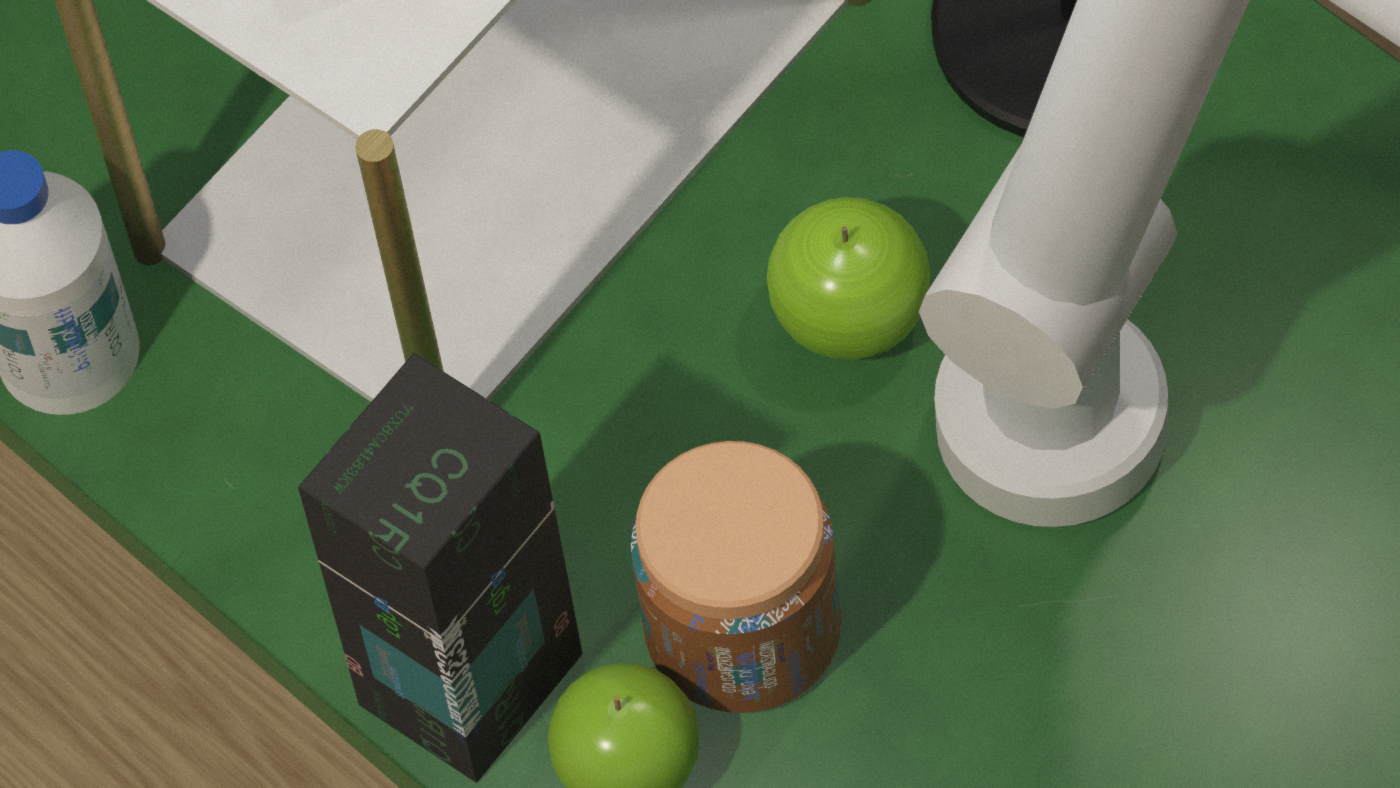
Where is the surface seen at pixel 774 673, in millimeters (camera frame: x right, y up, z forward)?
(32, -121, 2343)

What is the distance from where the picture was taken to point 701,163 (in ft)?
8.246

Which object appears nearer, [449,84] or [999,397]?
[999,397]

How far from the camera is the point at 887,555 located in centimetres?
241.0

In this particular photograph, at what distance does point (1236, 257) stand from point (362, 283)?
0.400m

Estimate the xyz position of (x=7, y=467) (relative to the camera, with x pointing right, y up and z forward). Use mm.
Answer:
(-426, -45, 3338)

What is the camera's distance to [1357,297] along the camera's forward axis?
2.458 m

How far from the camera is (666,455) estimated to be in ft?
8.012

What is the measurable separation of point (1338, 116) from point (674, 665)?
421 mm

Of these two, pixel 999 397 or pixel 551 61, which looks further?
pixel 551 61

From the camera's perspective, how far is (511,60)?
254.4 cm

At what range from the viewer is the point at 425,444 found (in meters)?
2.217

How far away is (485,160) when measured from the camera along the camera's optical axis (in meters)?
2.518

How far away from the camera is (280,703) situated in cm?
324.7

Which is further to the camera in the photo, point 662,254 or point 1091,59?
point 662,254

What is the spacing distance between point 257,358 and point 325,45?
272 millimetres

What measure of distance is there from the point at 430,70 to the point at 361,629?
0.245 meters

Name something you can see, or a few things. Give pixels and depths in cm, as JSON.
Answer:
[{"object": "box", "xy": [444, 565], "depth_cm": 220.6}]
